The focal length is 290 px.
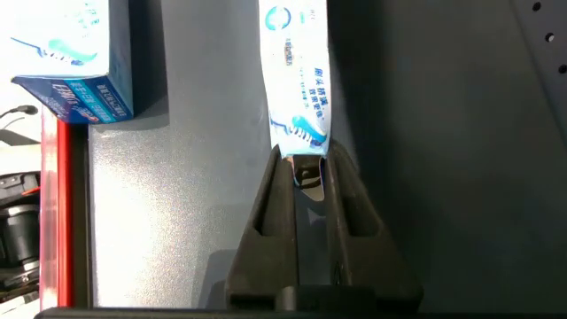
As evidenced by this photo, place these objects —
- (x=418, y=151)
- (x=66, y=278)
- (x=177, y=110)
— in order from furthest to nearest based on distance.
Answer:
(x=418, y=151) > (x=177, y=110) > (x=66, y=278)

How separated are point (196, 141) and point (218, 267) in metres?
0.06

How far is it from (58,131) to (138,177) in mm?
42

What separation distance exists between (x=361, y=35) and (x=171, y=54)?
11.6 centimetres

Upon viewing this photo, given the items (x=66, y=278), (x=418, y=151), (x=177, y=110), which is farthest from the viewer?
(x=418, y=151)

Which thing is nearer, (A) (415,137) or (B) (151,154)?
(B) (151,154)

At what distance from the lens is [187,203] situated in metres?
0.14

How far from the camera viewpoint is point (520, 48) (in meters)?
0.20

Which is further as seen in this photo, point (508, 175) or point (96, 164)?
point (508, 175)

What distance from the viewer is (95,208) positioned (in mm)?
129

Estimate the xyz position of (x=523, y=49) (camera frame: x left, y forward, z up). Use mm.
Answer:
(-169, 204, 76)

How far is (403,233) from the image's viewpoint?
0.525ft

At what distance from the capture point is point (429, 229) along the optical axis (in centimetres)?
16.5

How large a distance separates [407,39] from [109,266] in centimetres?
21.1

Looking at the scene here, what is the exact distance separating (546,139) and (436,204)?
9.5 cm

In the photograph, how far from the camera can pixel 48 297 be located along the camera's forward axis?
0.12m

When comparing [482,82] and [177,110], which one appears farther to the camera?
[482,82]

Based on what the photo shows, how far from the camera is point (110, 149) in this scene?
136mm

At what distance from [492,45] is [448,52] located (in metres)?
0.04

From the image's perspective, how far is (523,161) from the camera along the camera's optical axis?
0.19 meters

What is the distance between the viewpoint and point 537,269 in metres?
0.18

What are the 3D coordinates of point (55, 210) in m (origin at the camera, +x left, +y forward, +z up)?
(0.097, 0.126, -0.022)

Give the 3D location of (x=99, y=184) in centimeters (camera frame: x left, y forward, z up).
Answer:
(8.1, 13.1, -1.2)
